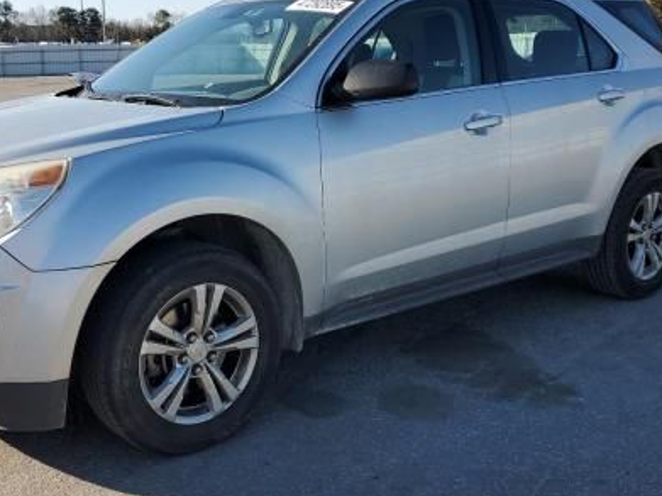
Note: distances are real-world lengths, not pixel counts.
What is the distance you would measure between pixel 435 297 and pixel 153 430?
1.61m

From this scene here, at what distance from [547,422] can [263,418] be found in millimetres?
1176

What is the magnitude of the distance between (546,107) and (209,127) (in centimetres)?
200

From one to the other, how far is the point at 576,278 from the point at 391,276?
2.15 m

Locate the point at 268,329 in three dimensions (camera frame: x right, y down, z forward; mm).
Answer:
(-251, 324, 3602)

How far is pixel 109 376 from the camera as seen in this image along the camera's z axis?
10.4 feet

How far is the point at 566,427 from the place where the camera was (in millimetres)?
3776

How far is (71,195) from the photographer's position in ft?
10.1

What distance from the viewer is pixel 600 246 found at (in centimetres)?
529

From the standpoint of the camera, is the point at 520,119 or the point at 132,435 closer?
the point at 132,435

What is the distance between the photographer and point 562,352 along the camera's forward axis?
4656 mm

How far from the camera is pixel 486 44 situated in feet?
15.0

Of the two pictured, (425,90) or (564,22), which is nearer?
(425,90)

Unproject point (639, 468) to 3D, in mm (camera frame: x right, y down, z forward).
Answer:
(1129, 808, 3443)

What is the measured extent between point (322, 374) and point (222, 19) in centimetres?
188

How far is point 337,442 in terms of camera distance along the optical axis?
3.60 m

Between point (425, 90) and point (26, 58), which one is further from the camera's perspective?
point (26, 58)

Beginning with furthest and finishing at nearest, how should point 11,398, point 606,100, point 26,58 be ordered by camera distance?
1. point 26,58
2. point 606,100
3. point 11,398

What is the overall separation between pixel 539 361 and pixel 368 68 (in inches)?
68.9

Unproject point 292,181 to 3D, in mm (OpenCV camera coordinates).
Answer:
(-158, -266, 3627)

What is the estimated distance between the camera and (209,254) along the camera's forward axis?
337 cm

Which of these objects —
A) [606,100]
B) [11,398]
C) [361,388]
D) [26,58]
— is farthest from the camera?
[26,58]

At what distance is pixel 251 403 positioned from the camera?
11.8 feet
